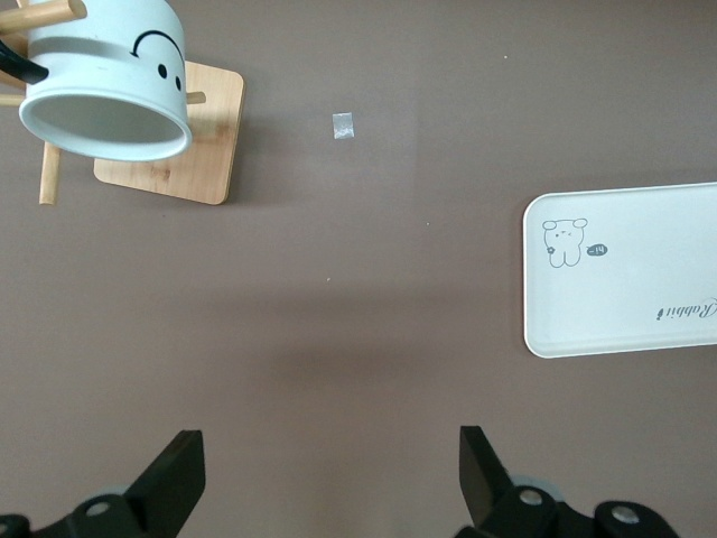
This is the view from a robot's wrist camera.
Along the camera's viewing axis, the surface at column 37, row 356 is 22 inches out.
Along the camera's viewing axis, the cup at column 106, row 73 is 10 inches out.
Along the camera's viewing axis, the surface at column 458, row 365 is 23 inches out.
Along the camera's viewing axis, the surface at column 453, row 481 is 24 inches out.
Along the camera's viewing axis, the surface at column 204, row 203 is 21 inches out.
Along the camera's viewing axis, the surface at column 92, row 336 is 22 inches out.
